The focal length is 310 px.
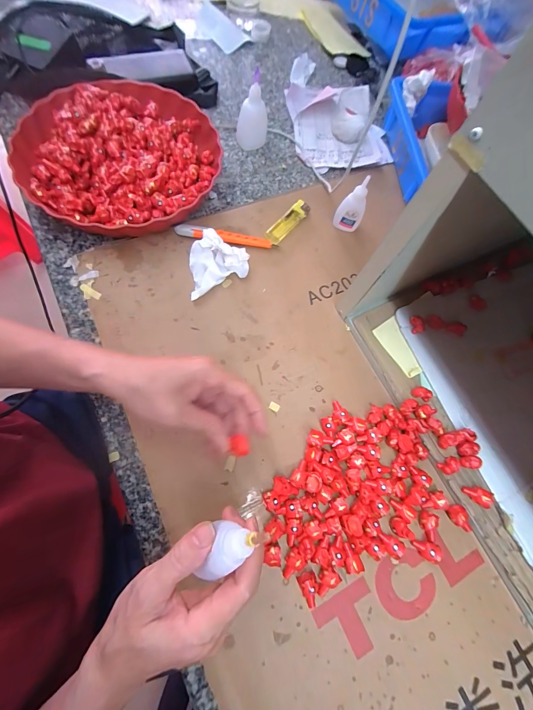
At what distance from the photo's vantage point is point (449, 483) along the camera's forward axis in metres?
0.323

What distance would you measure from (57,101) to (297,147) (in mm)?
329

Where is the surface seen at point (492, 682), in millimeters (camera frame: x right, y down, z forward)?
(201, 292, 287)

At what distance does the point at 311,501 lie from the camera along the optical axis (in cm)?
30.2

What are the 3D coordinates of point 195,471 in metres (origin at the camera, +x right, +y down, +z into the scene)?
(-0.071, 0.116, 0.312)

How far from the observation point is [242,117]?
430 millimetres

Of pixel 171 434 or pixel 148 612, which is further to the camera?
pixel 171 434

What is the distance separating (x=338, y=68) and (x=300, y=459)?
68.0 cm

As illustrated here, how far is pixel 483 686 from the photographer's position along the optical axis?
0.285 metres

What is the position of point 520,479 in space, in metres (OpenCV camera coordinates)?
(0.267, 0.130, 0.331)

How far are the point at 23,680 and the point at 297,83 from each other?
0.829 meters

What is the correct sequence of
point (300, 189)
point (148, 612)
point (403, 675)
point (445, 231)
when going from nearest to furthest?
point (148, 612), point (403, 675), point (445, 231), point (300, 189)

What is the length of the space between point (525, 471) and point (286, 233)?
38.8 centimetres

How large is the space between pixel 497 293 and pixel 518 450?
0.192m

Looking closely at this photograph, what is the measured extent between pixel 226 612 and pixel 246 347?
0.234 metres

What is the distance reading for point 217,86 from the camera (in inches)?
18.94

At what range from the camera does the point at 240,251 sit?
0.370 metres

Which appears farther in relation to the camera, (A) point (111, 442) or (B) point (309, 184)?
(B) point (309, 184)

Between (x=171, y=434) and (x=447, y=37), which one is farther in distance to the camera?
(x=447, y=37)

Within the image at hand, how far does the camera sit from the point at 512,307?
39.0 centimetres

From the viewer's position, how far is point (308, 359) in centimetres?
36.0

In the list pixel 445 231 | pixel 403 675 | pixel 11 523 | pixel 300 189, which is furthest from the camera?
pixel 300 189

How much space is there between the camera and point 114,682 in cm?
20.3
